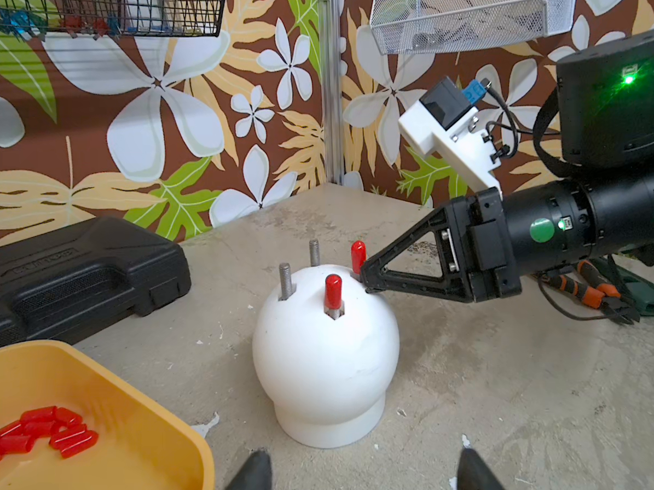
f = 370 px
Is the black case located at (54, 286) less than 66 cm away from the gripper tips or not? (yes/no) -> Yes
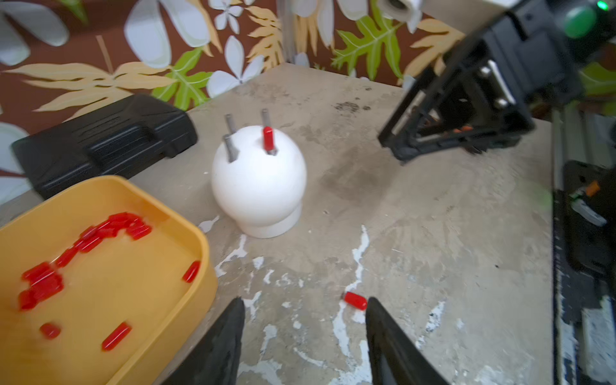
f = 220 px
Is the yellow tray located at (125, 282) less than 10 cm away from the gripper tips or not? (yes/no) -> No
